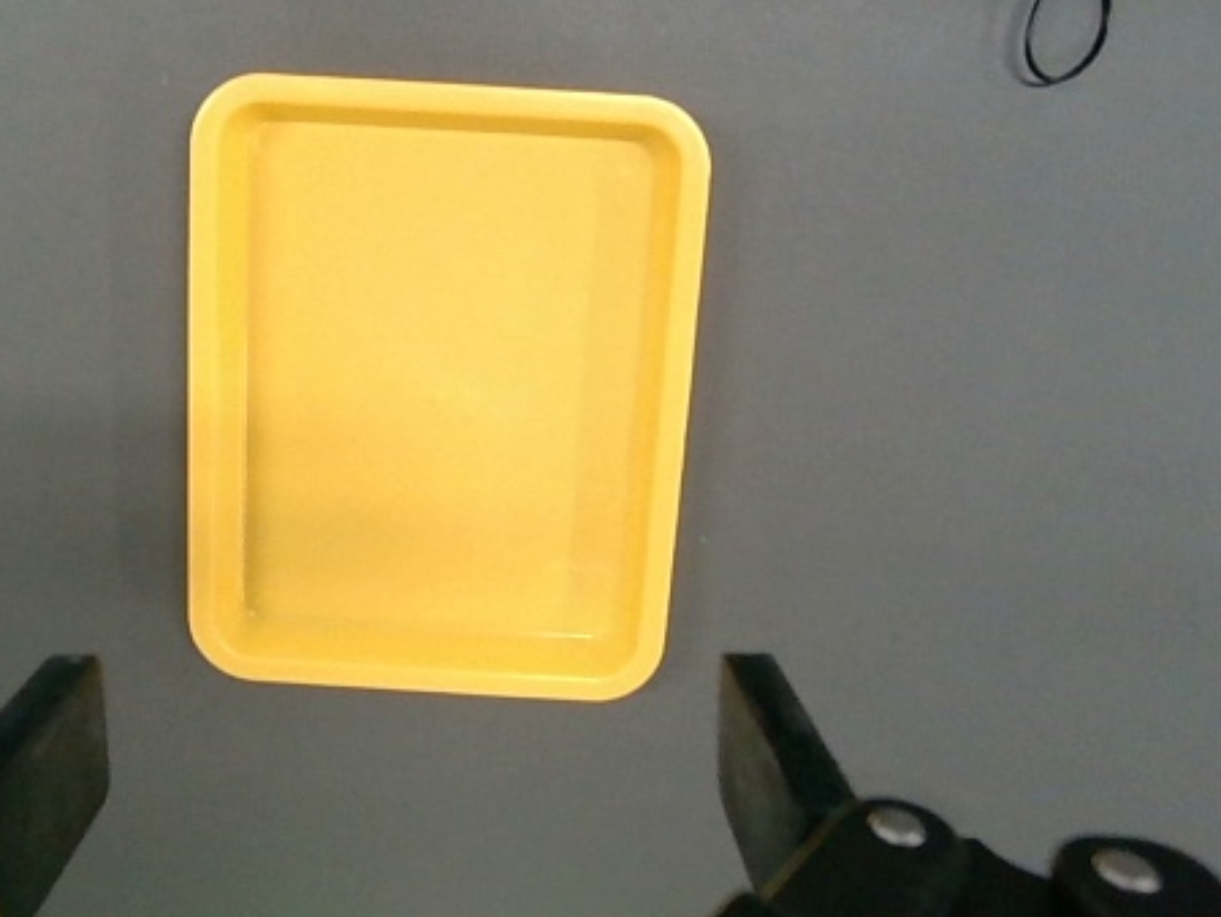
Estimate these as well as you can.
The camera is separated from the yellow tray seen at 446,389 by 0.58 meters.
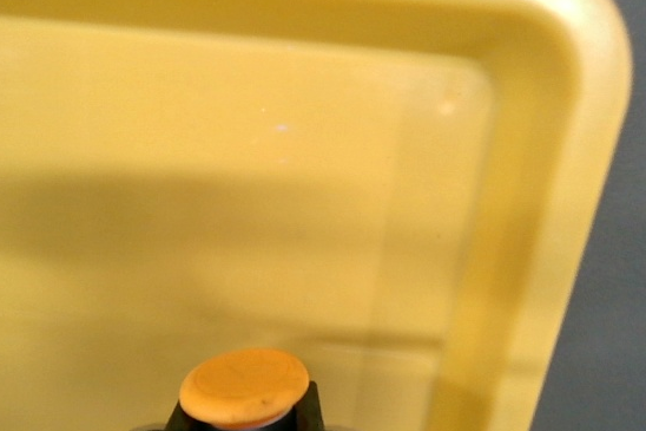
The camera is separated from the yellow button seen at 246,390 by 0.13 meters.
